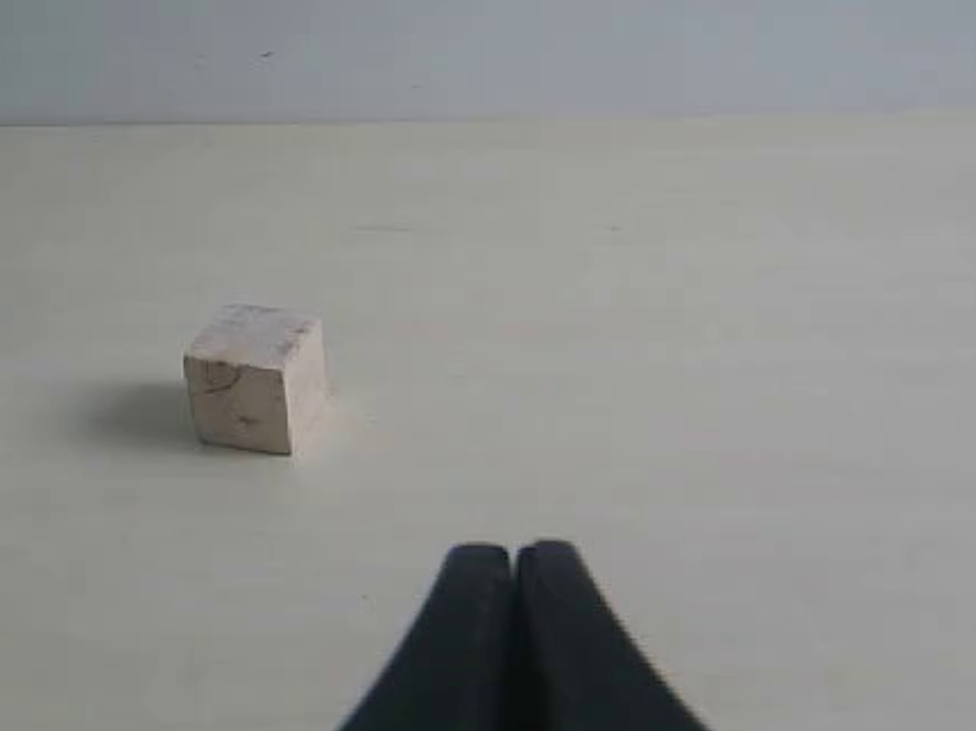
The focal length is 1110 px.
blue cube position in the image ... Not in the image.
tiniest pale cube position in the image ... column 257, row 381
